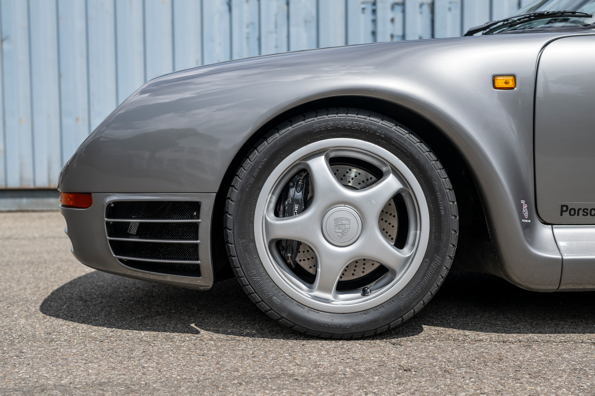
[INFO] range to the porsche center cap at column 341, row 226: 1568 mm
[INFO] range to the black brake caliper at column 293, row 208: 1628 mm
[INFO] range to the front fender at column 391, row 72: 1555 mm
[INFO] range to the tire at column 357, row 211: 1574 mm
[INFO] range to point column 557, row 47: 1552 mm
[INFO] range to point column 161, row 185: 1559 mm
